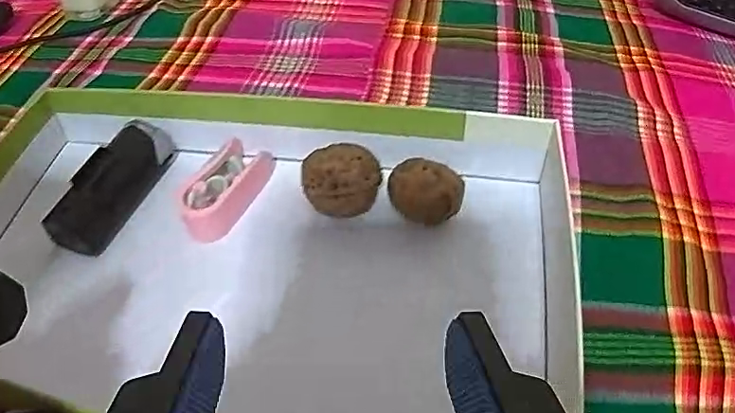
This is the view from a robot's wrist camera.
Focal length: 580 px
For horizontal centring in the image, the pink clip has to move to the right.
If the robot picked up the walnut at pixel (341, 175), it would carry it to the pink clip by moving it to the left in the frame.
